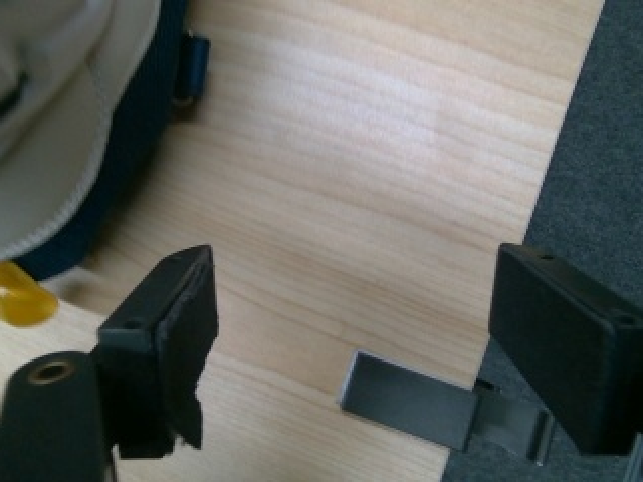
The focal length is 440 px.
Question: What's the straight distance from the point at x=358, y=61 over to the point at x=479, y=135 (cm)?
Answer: Roughly 5.4 cm.

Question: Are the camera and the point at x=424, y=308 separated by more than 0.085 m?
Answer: Yes.

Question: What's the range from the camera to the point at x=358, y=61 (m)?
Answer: Roughly 0.169 m.

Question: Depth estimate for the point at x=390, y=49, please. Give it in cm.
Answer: Roughly 17.0 cm.

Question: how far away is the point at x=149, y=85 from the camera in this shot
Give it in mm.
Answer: Roughly 124 mm.

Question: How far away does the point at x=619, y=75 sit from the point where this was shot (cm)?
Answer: Roughly 87.4 cm.

